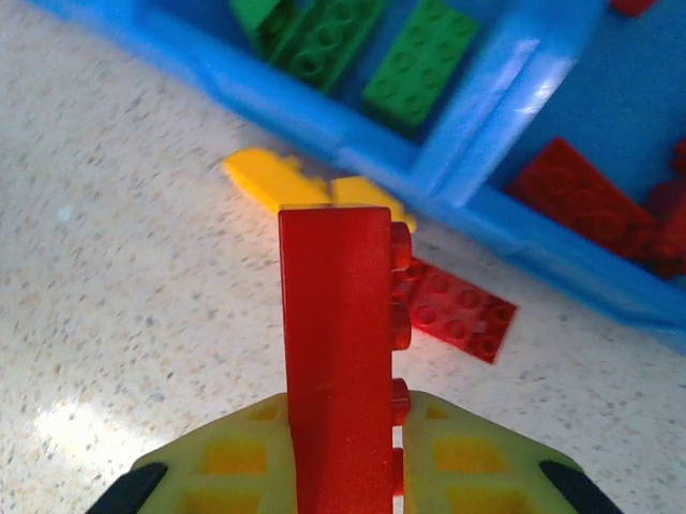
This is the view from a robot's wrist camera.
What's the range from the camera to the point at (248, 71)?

Depth: 169 millimeters.

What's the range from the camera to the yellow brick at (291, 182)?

Depth: 191 millimeters.

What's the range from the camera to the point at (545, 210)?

Depth: 200 millimeters.

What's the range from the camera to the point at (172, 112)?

Depth: 225 millimeters.

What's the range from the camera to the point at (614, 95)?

Depth: 227 millimeters.

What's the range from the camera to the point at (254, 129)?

Depth: 225 millimeters.

